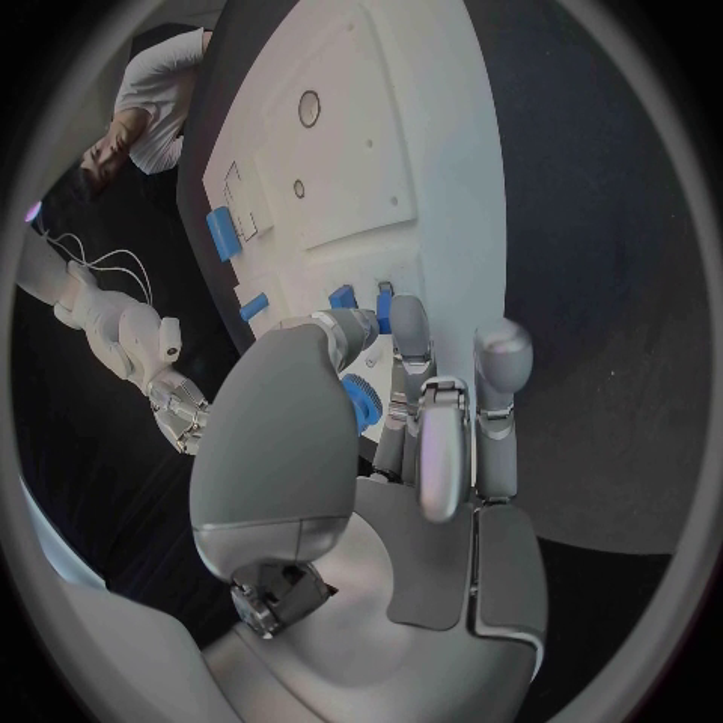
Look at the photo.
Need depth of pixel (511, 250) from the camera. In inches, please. Roughly 3.4 inches from the viewpoint.
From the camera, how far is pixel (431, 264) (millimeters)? Roughly 116 millimeters from the viewpoint.
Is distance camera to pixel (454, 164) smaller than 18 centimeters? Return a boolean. true
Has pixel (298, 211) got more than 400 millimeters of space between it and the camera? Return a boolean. false
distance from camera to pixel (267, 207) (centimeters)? 17.0 centimeters or so.
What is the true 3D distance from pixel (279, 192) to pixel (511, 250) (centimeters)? My estimate is 18.6 centimeters.
